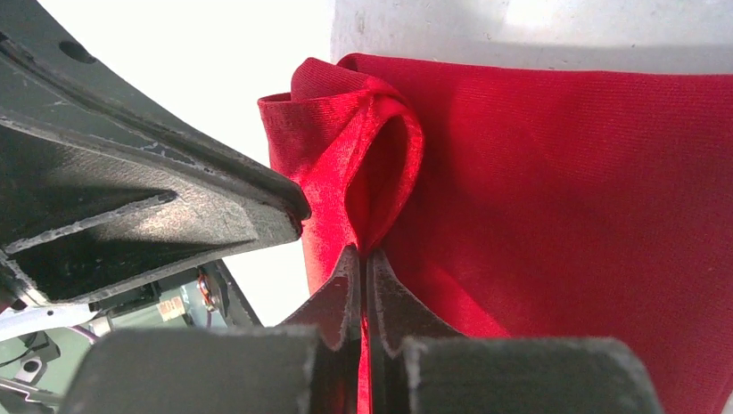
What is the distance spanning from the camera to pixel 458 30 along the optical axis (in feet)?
0.360

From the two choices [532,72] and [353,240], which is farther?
[353,240]

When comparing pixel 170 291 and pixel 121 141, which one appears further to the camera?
pixel 170 291

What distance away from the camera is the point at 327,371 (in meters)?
0.042

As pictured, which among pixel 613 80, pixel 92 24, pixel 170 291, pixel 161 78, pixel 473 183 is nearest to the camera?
pixel 613 80

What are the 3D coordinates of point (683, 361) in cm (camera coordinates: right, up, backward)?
(7.0, -3.4, -8.3)

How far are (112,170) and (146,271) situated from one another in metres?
0.034

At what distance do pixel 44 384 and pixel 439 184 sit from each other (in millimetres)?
1175

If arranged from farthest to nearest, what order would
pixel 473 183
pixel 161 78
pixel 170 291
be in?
1. pixel 170 291
2. pixel 161 78
3. pixel 473 183

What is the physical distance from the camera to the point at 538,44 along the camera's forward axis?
0.305 ft

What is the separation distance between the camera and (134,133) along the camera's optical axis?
0.101 metres

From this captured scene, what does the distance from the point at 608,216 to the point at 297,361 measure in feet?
0.271

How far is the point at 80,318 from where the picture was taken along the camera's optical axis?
0.435 m

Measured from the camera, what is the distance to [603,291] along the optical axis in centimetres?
9.2

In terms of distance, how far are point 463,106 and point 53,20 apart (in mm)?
122

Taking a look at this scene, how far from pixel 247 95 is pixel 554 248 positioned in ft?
0.704

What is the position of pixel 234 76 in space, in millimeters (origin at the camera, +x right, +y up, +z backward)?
(-89, 89, -260)

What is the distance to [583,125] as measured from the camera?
84 mm

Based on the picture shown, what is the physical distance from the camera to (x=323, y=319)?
8.0cm

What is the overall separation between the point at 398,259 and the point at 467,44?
7.3 cm

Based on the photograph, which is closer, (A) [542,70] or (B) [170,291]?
(A) [542,70]

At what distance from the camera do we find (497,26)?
0.329 feet

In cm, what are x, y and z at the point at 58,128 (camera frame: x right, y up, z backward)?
(-7.4, 1.9, -9.2)
